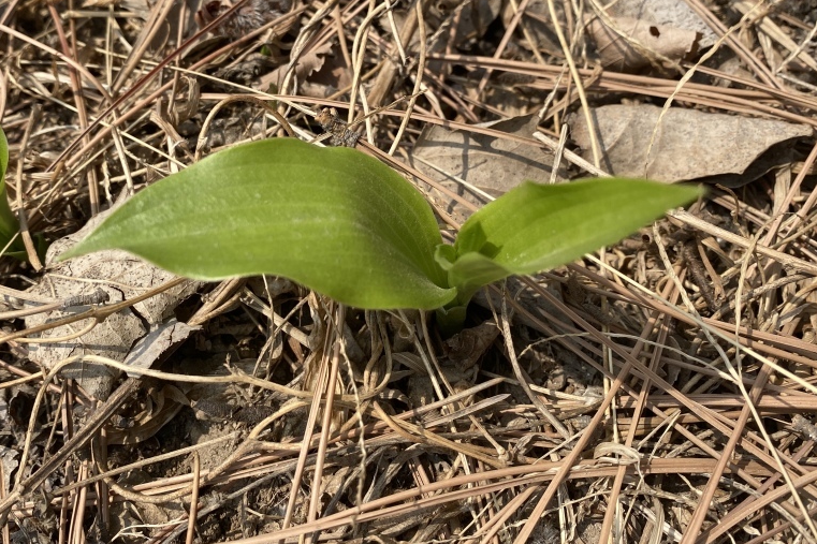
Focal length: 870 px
Query: Need the fallen leaf at (684, 143)'s length.
(A) 10.1 cm
(B) 5.5 cm
Result: (B)
